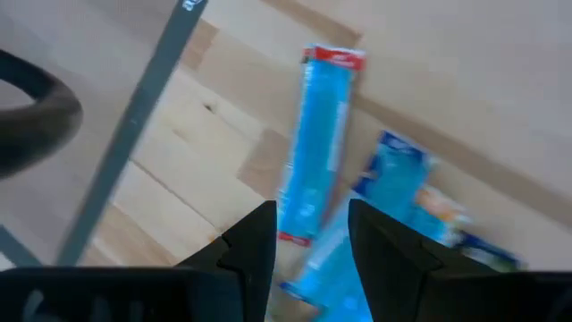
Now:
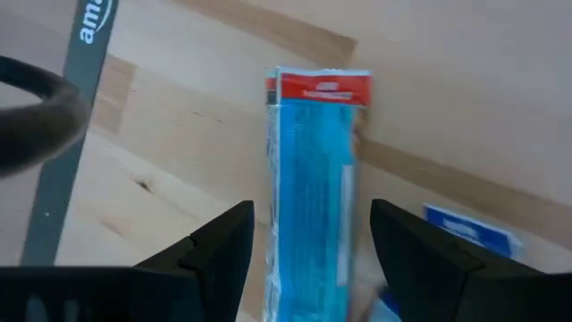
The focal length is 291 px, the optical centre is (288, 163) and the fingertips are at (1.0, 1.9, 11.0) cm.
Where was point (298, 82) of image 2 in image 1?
[323, 53]
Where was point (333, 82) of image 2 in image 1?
[343, 55]
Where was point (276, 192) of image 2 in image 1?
[299, 115]
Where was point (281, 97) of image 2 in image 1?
[313, 57]
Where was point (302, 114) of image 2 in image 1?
[323, 71]
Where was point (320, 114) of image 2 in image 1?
[332, 72]
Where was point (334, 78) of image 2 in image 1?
[344, 53]
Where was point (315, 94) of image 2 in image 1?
[332, 61]
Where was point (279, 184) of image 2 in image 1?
[301, 113]
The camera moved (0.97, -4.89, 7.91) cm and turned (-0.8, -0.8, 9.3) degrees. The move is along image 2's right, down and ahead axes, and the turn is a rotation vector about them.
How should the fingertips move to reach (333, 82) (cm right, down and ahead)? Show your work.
Match in image 1: (343, 55)
Lens distortion: small
With the camera's turn undone = (343, 55) rotated by (0.8, 0.8, -9.3) degrees = (329, 42)
Parallax in y = 42 - 82 = -40 px
Pixels from centre = 42 - 163 = -121 px
Depth = (focal length × move down - pixels from centre × move ahead) / parallax = (291 × (-4.89) - (-121) × 7.91) / (-40) = (-1422.99 - (-957.11)) / (-40) = -465.88 / (-40) = 11.6 cm
Right of the camera = (x - centre x) × depth / focal length = (333 - 288) × 11.6 / 291 = 1.8 cm
Down from the camera = (y - centre y) × depth / focal length = (82 - 163) × 11.6 / 291 = -3.2 cm
Offset = (right, down, depth) - fingertips = (1.8, -3.2, 11.6) - (1.0, 1.9, 11.0) = (0.8, -5.1, 0.6) cm
Is that point where the fingertips would close? no
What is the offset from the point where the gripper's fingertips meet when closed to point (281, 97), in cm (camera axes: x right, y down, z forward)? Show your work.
Match in image 1: (313, 57)
Lens distortion: small
With the camera's turn undone = (313, 57) rotated by (0.8, 0.8, -9.3) degrees = (299, 49)
Parallax in y = 49 - 97 = -48 px
Pixels from centre = 49 - 163 = -114 px
Depth = (focal length × move down - pixels from centre × move ahead) / parallax = (291 × (-4.89) - (-114) × 7.91) / (-48) = (-1422.99 - (-901.74)) / (-48) = -521.25 / (-48) = 10.9 cm
Right of the camera = (x - centre x) × depth / focal length = (281 - 288) × 10.9 / 291 = -0.3 cm
Down from the camera = (y - centre y) × depth / focal length = (97 - 163) × 10.9 / 291 = -2.5 cm
Offset = (right, down, depth) - fingertips = (-0.3, -2.5, 10.9) - (1.0, 1.9, 11.0) = (-1.3, -4.4, -0.1) cm
Is that point where the fingertips would close? no
